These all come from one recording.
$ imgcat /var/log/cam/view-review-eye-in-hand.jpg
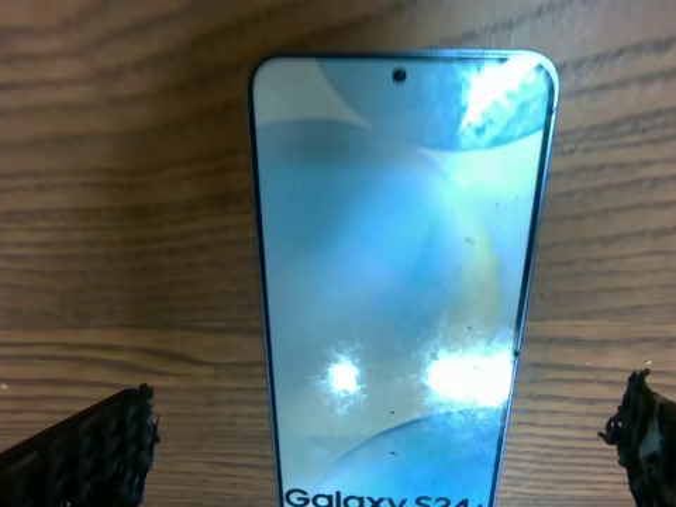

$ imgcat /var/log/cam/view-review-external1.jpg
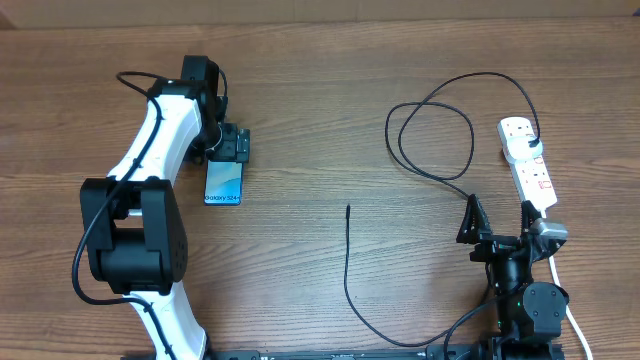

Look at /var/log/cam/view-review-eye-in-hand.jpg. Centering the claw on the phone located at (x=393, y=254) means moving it 0.6 centimetres right and 1.8 centimetres up.
